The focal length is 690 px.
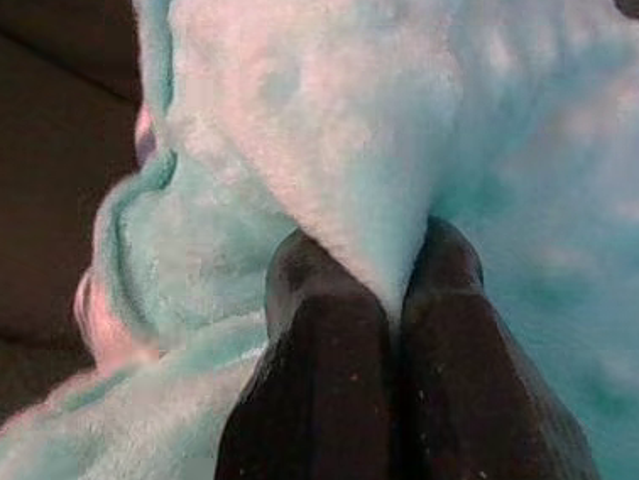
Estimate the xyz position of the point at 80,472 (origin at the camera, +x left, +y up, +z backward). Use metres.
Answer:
(0.031, -0.030, -0.091)

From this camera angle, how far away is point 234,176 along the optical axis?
0.353 feet

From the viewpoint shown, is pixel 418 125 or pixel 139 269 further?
pixel 139 269

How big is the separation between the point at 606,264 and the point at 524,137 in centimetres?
2.6

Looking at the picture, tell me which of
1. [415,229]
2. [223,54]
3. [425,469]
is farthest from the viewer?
[223,54]

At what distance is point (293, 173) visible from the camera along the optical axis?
0.306 feet

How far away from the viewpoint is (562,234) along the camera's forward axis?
0.12 meters

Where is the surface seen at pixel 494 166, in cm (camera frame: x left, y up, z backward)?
(-2.9, 1.2, -11.2)

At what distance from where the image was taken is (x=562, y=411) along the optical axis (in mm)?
67

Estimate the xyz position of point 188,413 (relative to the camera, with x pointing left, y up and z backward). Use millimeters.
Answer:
(18, -24, -97)

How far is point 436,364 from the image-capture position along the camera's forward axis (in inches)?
2.61

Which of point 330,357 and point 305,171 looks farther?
point 305,171

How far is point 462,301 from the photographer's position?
0.07 meters

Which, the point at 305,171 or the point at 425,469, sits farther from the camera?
the point at 305,171

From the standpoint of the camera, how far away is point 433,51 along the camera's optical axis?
100 millimetres

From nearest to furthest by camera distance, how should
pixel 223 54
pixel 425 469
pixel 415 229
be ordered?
pixel 425 469 < pixel 415 229 < pixel 223 54

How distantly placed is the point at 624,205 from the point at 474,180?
3.4 centimetres

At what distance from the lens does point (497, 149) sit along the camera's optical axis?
11.2 cm

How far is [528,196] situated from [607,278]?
0.02 m

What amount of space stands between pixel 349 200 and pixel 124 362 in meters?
0.06

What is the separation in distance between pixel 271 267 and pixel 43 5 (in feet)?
2.02

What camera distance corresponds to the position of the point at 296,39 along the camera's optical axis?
0.10 m
